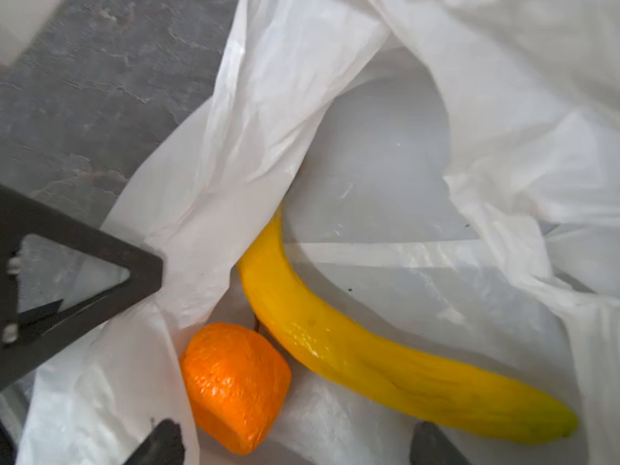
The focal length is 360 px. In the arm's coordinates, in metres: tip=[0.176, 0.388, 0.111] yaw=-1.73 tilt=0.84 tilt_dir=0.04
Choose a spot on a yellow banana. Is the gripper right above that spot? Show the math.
Yellow banana: pixel (392, 360)
Going straight down, the gripper lands at: (337, 405)
Gap right in the image ≈ 0.028 m
Gap up in the image ≈ 0.019 m
Image right, in the arm's axes = (cos(yaw), sin(yaw)) = (cos(-1.73), sin(-1.73)) = (-0.159, -0.987)
Image up, in the arm's axes = (-sin(yaw), cos(yaw)) = (0.987, -0.159)
Move = gap right × image right + gap up × image up = 0.028 × (-0.159, -0.987) + 0.019 × (0.987, -0.159) = (0.014, -0.031) m
Target = tip + move = (0.176, 0.388) + (0.014, -0.031) = (0.190, 0.357) m
Length of the move = √(0.014² + (-0.031)²) = 0.034 m
Lined up (within 0.02 m)? 0.034 ≥ 0.02, so no
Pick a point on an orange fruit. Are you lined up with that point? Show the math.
Orange fruit: pixel (235, 384)
Going straight down, the gripper lands at: (337, 405)
Gap right in the image ≈ -0.040 m
Gap up in the image ≈ 0.010 m
Image right, in the arm's axes = (cos(yaw), sin(yaw)) = (cos(-1.73), sin(-1.73)) = (-0.159, -0.987)
Image up, in the arm's axes = (-sin(yaw), cos(yaw)) = (0.987, -0.159)
Move = gap right × image right + gap up × image up = -0.040 × (-0.159, -0.987) + 0.010 × (0.987, -0.159) = (0.016, 0.038) m
Target = tip + move = (0.176, 0.388) + (0.016, 0.038) = (0.192, 0.426) m
Length of the move = √(0.016² + 0.038²) = 0.041 m
Lined up (within 0.02 m)? 0.041 ≥ 0.02, so no
